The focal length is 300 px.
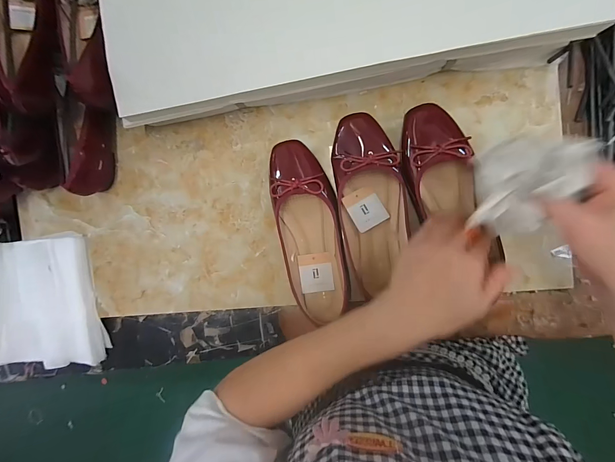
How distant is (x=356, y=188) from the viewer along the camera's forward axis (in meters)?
0.390

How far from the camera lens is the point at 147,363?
47.9cm

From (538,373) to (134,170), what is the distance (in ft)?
3.370

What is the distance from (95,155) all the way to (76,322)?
0.847ft

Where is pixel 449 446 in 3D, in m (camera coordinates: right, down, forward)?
(0.107, 0.162, 0.224)

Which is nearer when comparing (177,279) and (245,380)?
(245,380)

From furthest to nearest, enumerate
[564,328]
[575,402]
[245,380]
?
[575,402] > [564,328] > [245,380]

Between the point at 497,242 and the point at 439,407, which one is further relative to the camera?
the point at 497,242

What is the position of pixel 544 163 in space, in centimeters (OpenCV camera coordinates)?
(19.5, -5.5, 24.4)

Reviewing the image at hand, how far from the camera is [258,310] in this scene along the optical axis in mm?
442

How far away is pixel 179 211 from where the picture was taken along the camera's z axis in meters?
0.439

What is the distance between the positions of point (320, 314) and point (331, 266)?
64 millimetres

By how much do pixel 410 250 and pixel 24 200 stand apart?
0.595 meters

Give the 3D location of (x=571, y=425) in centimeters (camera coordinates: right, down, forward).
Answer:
(63.5, 46.7, 71.1)

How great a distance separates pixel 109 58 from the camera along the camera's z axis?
355 mm

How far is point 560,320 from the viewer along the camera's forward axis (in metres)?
0.379

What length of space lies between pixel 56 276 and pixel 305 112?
1.510ft

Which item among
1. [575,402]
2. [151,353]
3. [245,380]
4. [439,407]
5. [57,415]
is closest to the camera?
[439,407]

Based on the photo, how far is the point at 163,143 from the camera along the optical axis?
438mm

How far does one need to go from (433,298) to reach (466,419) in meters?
0.099

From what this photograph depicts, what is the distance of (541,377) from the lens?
0.766 metres

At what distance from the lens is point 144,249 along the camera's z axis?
0.453m
